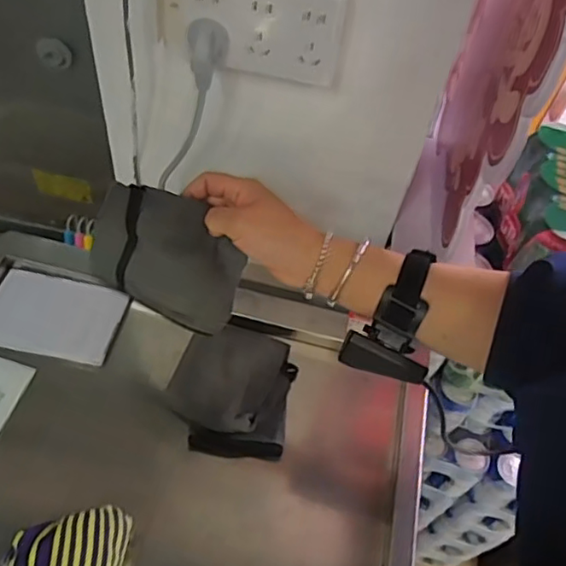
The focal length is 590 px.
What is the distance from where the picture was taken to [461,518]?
1.073 metres

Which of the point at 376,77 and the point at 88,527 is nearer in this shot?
the point at 88,527

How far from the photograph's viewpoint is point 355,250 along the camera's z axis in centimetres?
46.8

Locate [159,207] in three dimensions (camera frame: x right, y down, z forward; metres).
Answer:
(-0.099, -0.061, 0.470)

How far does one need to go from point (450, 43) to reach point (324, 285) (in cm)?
27.1

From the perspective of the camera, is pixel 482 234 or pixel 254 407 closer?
pixel 254 407

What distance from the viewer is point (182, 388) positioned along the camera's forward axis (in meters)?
0.634

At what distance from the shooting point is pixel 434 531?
1169mm

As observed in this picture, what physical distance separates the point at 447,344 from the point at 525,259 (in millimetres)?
224

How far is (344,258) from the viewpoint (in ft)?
1.517

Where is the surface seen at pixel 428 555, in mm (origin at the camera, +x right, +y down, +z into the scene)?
(311, 577, 1274)

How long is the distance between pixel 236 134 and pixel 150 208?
0.633 feet

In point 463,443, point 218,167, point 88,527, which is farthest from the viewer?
point 463,443

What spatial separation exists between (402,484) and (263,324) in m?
0.233

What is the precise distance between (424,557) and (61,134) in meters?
1.196

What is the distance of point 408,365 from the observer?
0.486m

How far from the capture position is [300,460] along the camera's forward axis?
815 mm

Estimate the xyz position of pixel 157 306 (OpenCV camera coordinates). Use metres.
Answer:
(-0.121, 0.022, 0.568)

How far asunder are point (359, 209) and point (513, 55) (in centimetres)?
24.3

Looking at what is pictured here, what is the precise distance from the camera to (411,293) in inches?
17.83

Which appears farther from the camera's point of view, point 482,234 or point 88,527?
point 482,234

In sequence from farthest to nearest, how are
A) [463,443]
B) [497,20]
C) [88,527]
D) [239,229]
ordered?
1. [463,443]
2. [497,20]
3. [88,527]
4. [239,229]

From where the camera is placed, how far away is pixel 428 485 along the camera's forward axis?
97.3 cm
